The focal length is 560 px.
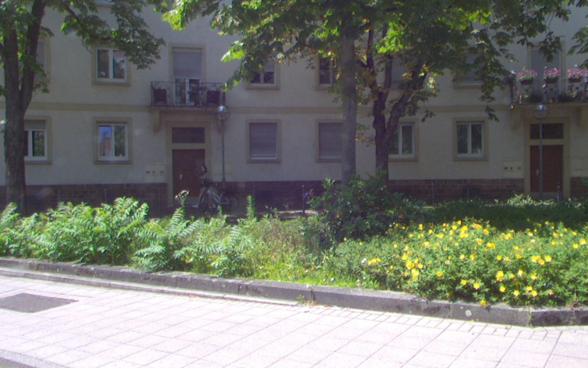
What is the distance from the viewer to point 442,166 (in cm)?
2422

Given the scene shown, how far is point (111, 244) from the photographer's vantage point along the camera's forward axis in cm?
849

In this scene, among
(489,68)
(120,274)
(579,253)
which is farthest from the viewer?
(489,68)

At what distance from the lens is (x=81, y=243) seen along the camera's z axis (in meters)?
8.37

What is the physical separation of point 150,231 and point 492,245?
18.7 feet

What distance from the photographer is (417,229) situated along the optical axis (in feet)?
21.4

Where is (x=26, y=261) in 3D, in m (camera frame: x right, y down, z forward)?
(-4.23, 1.19, 8.88)

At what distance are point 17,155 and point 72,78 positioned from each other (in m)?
5.06

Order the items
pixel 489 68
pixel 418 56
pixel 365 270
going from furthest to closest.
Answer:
pixel 489 68
pixel 418 56
pixel 365 270

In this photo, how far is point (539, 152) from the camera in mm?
23906

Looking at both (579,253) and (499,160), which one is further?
(499,160)

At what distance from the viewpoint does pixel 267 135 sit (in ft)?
79.3

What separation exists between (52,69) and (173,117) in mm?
4894

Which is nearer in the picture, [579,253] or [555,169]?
[579,253]

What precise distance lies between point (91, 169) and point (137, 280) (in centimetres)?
1613

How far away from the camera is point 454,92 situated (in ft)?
79.1

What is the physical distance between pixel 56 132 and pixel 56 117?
0.58 meters

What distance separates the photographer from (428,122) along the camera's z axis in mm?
24263

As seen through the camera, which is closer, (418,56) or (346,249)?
(346,249)

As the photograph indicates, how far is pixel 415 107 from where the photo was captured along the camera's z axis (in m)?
19.7

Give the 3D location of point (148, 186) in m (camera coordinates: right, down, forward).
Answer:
(-5.97, 0.09, 22.93)

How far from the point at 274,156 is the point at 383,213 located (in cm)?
1626

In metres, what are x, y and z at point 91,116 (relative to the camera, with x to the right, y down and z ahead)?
(-8.05, -2.58, 22.29)
